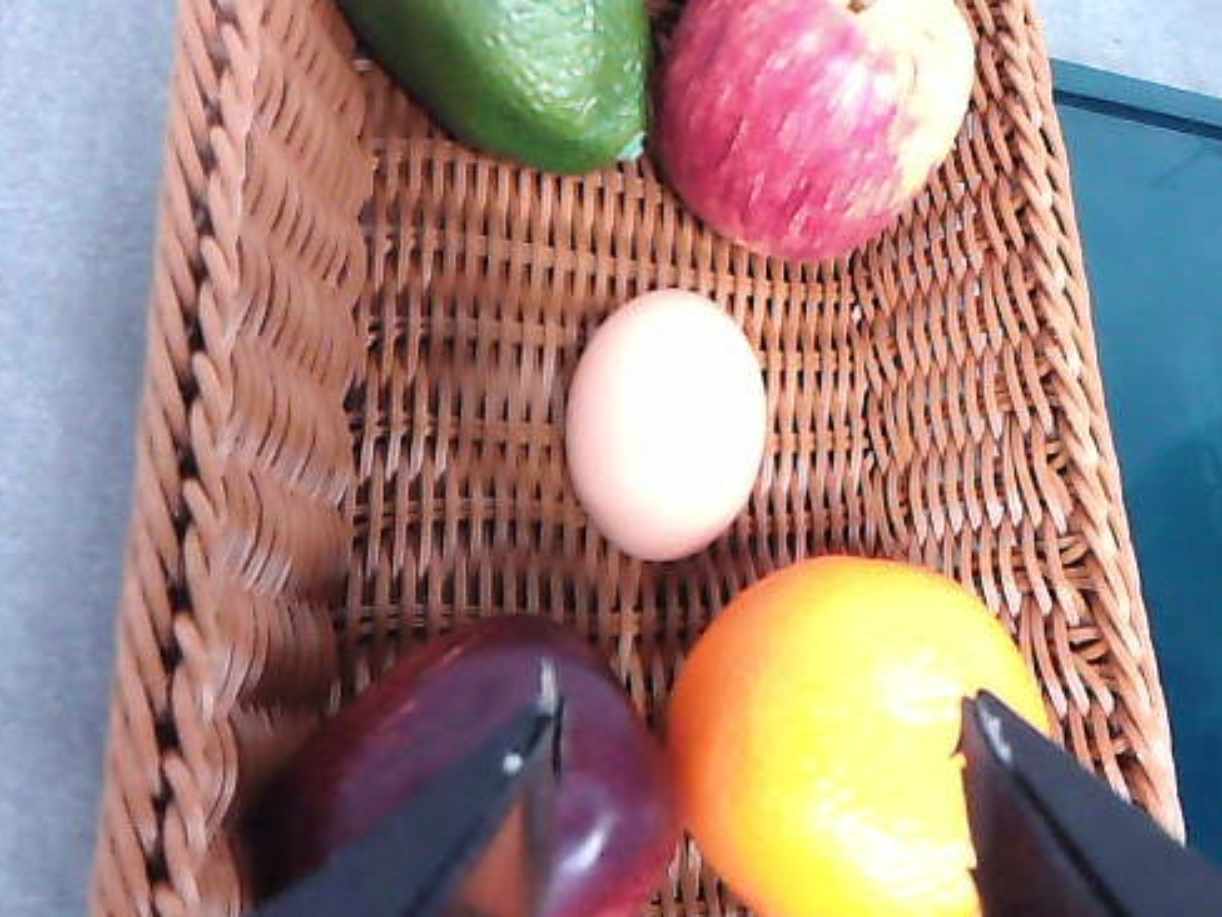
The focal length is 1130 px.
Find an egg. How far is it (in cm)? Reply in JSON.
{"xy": [669, 392], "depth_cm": 23.9}
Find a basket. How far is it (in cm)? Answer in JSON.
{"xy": [374, 311], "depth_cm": 25.7}
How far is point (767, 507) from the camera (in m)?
0.286
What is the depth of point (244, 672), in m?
0.189
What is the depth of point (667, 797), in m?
0.199
